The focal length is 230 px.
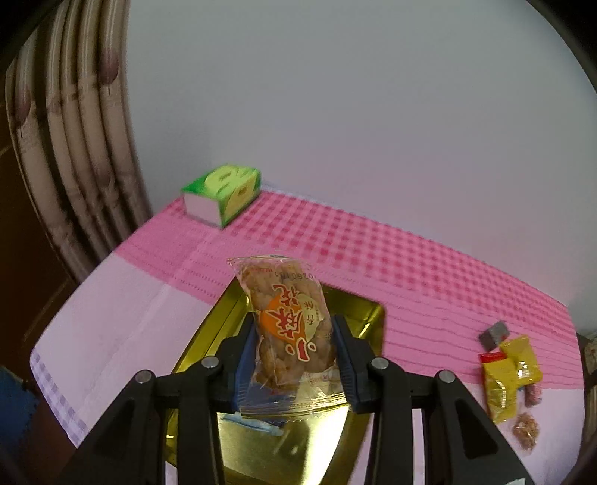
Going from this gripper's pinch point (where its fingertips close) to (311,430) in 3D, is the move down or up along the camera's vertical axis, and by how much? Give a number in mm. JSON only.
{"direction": "down", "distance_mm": 141}

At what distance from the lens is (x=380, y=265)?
36.0cm

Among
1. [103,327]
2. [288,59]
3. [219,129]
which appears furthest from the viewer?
[219,129]

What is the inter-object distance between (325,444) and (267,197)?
1.471 feet

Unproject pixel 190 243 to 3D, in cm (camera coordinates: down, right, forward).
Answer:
(-2.1, -17.3, 35.6)

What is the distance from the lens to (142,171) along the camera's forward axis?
64.5 centimetres

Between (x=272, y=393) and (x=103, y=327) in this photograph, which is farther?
(x=103, y=327)

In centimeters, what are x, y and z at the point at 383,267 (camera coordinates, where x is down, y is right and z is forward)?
(1.7, 14.4, 35.8)

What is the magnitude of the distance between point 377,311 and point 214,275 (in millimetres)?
223

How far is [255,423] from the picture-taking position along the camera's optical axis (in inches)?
6.69

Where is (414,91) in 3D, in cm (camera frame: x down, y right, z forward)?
(-27.1, 19.6, 26.5)

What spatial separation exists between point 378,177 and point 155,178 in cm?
68.5

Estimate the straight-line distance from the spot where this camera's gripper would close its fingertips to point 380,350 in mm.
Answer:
127

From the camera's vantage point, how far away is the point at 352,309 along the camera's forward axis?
0.27m

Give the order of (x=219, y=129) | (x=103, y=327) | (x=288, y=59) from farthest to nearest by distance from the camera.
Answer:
(x=219, y=129), (x=288, y=59), (x=103, y=327)

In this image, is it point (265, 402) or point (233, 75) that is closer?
point (265, 402)

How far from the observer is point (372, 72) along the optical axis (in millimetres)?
270

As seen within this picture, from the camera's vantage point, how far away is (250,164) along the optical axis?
0.48 m

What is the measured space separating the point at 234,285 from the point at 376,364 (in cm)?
21.0

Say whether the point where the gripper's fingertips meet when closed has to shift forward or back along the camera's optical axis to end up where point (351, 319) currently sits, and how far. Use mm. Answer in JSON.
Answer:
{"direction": "forward", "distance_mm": 146}

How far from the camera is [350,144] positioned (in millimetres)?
377

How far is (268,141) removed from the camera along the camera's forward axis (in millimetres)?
431

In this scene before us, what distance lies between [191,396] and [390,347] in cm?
26.5

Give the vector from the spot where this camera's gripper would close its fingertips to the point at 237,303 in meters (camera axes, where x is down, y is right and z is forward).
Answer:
(0.022, -0.069, 0.137)

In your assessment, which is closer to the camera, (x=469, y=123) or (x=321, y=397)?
(x=321, y=397)

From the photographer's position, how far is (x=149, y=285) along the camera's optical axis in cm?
28.7
